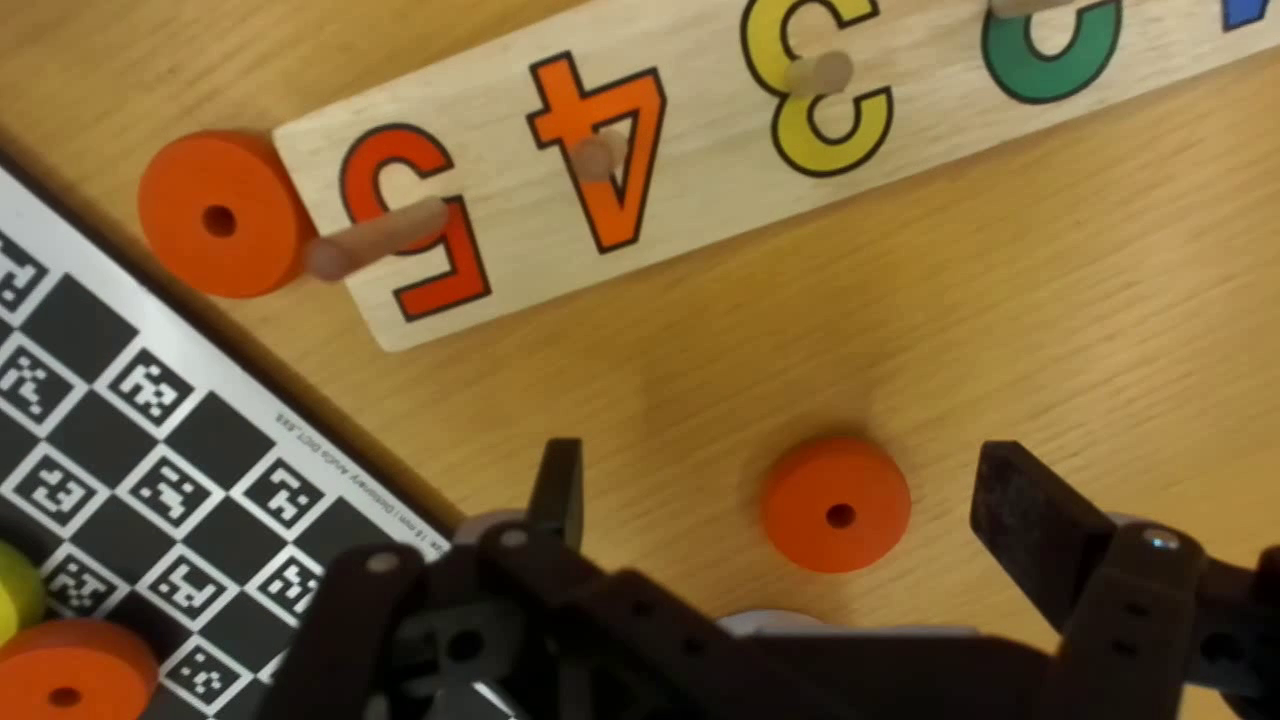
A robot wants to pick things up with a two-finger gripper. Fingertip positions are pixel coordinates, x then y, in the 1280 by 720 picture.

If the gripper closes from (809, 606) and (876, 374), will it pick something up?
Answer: Yes

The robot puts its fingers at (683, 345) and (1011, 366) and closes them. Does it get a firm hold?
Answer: No

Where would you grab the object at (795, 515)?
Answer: [[726, 538], [939, 453]]

